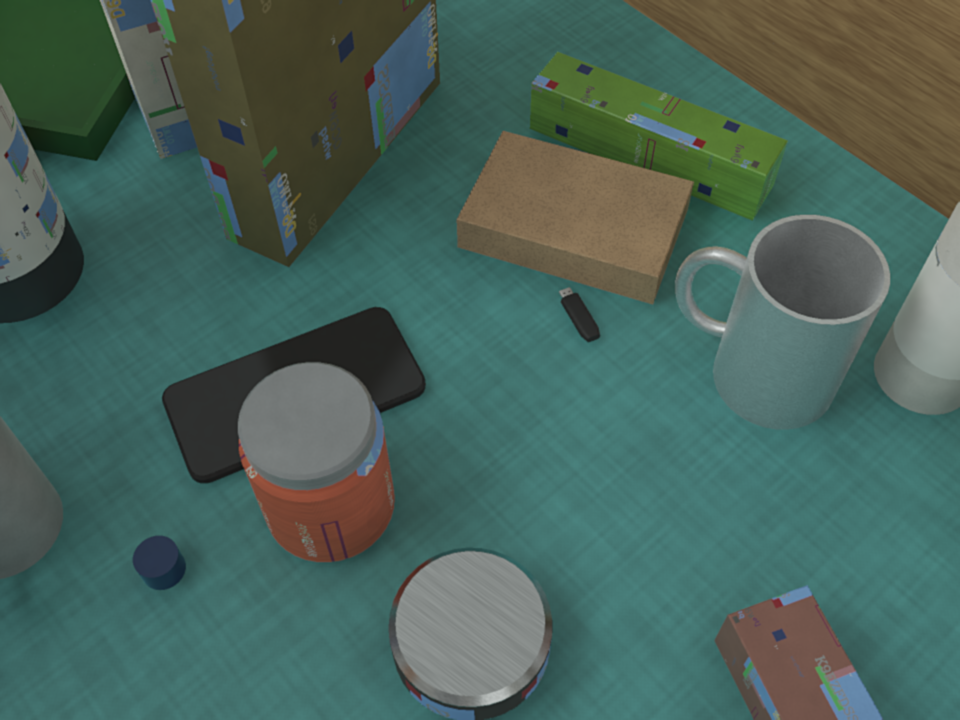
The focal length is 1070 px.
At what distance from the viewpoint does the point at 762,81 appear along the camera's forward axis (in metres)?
1.141

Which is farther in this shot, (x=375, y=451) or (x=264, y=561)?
(x=264, y=561)

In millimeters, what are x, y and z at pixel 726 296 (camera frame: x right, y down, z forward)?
(163, -42, 708)

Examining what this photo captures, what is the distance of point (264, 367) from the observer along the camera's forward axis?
2.198 feet

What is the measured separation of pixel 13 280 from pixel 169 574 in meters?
0.224

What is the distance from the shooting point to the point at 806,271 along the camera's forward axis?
0.637m

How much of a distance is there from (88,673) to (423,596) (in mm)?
186

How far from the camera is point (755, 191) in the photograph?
0.721m

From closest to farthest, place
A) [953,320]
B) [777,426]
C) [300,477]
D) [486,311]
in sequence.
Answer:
[300,477]
[953,320]
[777,426]
[486,311]

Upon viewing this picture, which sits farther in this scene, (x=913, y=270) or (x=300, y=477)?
(x=913, y=270)

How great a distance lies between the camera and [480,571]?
0.565 meters

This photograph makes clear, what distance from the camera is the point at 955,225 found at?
0.558 metres

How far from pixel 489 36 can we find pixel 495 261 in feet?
0.756

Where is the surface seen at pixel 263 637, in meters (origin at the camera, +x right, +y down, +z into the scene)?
(-0.118, 0.151, 0.582)

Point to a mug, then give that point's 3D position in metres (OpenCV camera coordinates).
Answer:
[777, 343], at (0.163, -0.009, 0.586)

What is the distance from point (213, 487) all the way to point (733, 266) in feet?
1.080

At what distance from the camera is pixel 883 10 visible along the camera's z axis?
0.972 meters

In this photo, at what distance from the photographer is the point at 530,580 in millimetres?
562

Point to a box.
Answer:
[656, 133]
